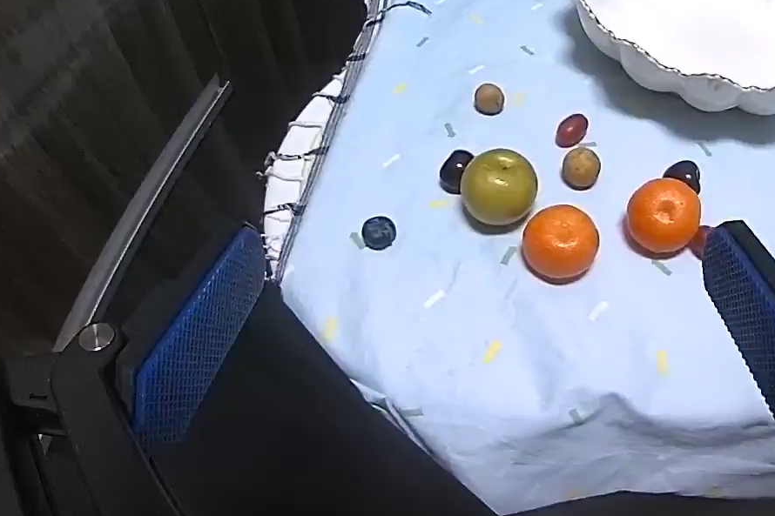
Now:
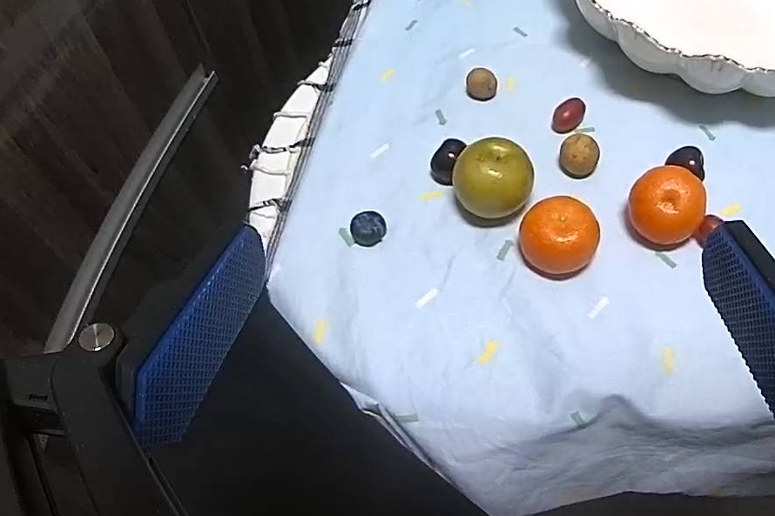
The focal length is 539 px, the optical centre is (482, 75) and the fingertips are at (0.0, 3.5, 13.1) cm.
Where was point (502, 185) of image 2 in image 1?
[508, 194]
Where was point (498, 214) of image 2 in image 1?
[503, 221]
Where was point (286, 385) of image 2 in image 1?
[297, 379]
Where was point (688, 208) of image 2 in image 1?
[683, 218]
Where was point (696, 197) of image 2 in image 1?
[691, 209]
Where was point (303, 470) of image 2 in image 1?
[311, 461]
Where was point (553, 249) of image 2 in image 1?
[555, 254]
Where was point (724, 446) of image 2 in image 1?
[718, 447]
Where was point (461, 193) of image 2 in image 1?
[469, 201]
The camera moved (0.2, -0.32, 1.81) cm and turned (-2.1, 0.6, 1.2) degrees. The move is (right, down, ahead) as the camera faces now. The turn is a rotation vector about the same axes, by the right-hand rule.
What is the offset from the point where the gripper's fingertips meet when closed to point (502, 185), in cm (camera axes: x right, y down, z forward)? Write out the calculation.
In image 1: (508, 194)
Lens distortion: small
Corrected for the turn = (508, 194) rotated by (2.1, -0.6, -1.2) degrees = (504, 173)
Disparity in y = 173 − 185 = -12 px
Pixels from centre = 173 − 75 = 98 px
Depth = (focal length × move down − pixels from centre × move ahead) ÷ disparity = (539 × (-0.32) − 98 × 1.81) ÷ (-12) = (-172.48 − 177.38) ÷ (-12) = -349.86 ÷ (-12) = 29.2 cm
Right of the camera ≈ 1.1 cm
Down from the camera ≈ 6.1 cm
From the fingertips = (right, down, depth) − fingertips = (1.1, 6.1, 29.2) − (0.0, 3.5, 13.1) = (1.1, 2.6, 16.1) cm
Would the fingertips close on that exact spot? no
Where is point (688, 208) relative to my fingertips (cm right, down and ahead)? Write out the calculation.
In image 1: (683, 218)
Lens distortion: too large to triangulate
Depth by eye ≈ 28.0 cm
Right of the camera ≈ 11.5 cm
Down from the camera ≈ 7.5 cm
From the fingertips = (right, down, depth) − fingertips = (11.5, 7.5, 28.0) − (0.0, 3.5, 13.1) = (11.5, 4.0, 14.9) cm
Would the fingertips close on that exact spot? no
